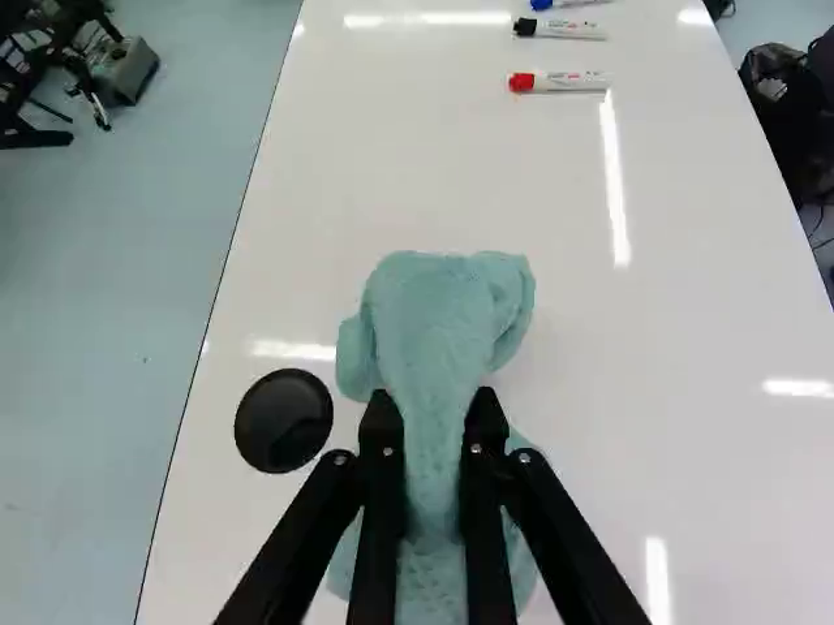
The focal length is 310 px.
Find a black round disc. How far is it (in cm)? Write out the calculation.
Position in the image: (284, 413)
Endpoints: (283, 370), (283, 472)
Size in pixels = 472 − 370 = 102 px
Real size ≈ 8.7 cm
Distance = focal length × real size / size in pixels = 310 × 8.7 / 102 = 26.4 cm
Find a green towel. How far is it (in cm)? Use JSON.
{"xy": [424, 300], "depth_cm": 14.7}
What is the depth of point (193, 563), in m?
0.244
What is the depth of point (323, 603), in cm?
22.8
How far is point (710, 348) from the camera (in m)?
0.272
